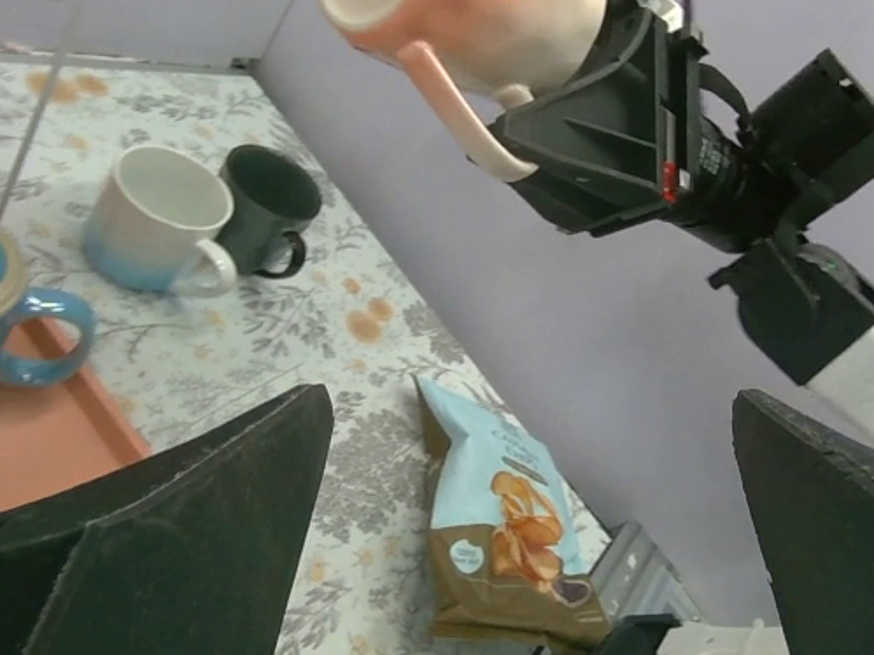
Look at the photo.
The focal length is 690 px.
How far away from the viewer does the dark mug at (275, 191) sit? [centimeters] 64.1 centimeters
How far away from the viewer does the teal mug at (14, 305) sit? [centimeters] 35.6 centimeters
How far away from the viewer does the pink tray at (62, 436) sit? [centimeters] 43.8 centimeters
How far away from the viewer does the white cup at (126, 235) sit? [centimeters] 51.4 centimeters
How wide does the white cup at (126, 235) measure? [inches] 3.6 inches
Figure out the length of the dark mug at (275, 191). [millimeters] 118 millimeters
